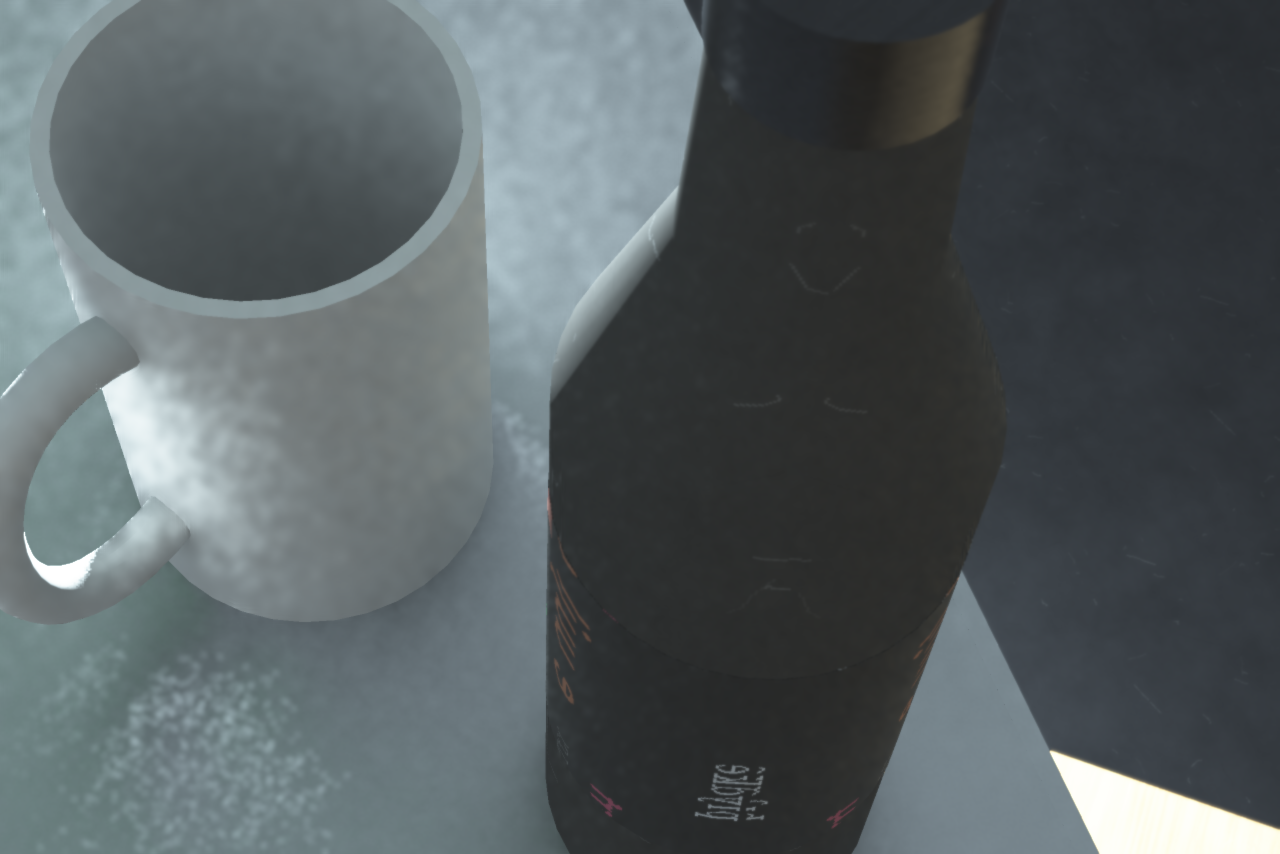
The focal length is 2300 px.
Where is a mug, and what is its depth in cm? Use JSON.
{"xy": [262, 400], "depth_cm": 35.9}
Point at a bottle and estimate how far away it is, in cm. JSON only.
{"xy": [772, 441], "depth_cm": 26.9}
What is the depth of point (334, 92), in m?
0.40
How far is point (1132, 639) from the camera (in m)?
1.71
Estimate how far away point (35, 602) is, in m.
0.38
